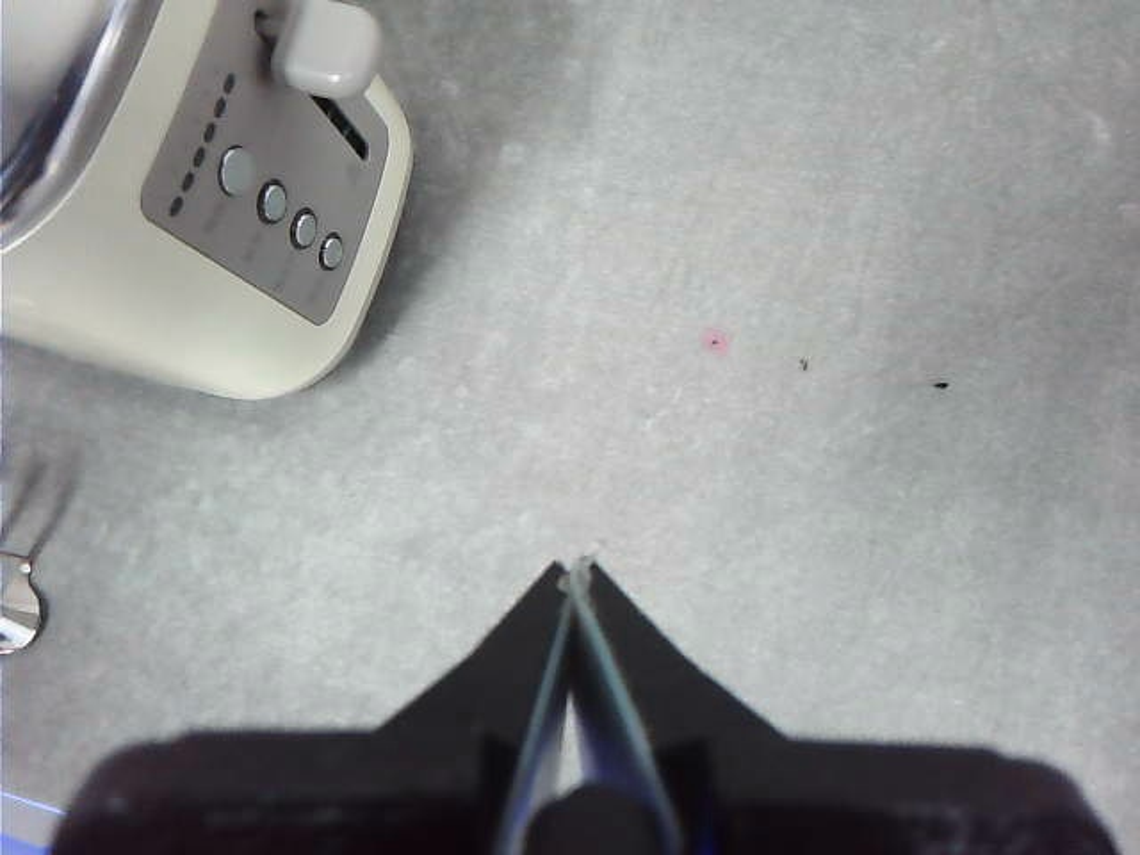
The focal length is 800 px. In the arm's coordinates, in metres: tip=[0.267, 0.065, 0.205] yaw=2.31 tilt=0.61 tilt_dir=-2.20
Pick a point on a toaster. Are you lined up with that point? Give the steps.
Toaster: pixel (198, 230)
Where the gripper would land, going straight down: (646, 596)
Offset right in the image ≈ -0.119 m
Offset up in the image ≈ 0.099 m
Image right, in the arm's axes = (cos(yaw), sin(yaw)) = (cos(2.31), sin(2.31)) = (-0.674, 0.739)
Image up, in the arm's axes = (-sin(yaw), cos(yaw)) = (-0.739, -0.674)
Move = offset right × image right + offset up × image up = -0.119 × (-0.674, 0.739) + 0.099 × (-0.739, -0.674) = (0.007, -0.155) m
Goal = tip + move = (0.267, 0.065) + (0.007, -0.155) = (0.274, -0.090) m
Length of the move = √(0.007² + (-0.155)²) = 0.155 m
Lined up (within 0.02 m)? 0.155 ≥ 0.02, so no
